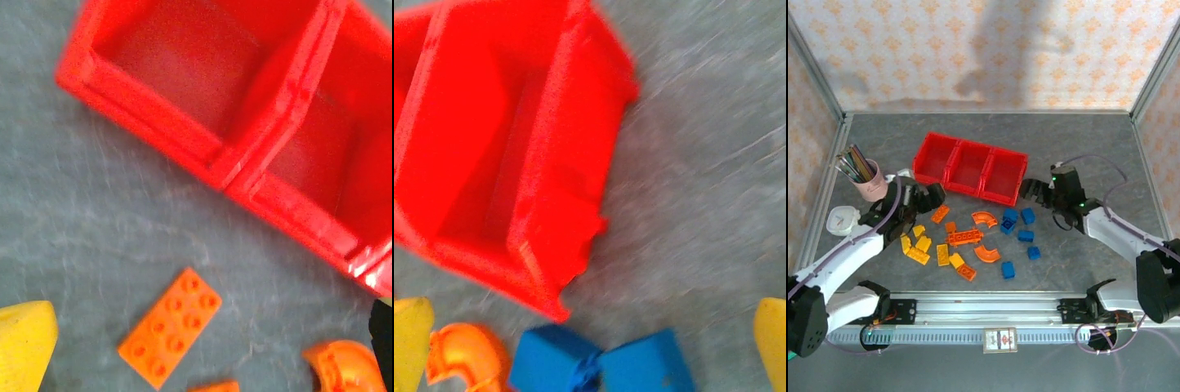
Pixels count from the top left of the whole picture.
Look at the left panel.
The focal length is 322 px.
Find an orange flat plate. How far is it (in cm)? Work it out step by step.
Pixel: (170, 339)
Edge pixels: (135, 371), (209, 285)
Size in pixels = √((209 − 135)² + (371 − 285)²) = 113 px
Physical size ≈ 6.5 cm
Distance = focal length × physical size ÷ size in pixels = 322 × 6.5 ÷ 113 = 18.5 cm
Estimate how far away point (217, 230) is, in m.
0.232
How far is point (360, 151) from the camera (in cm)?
30.3
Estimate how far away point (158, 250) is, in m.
0.210
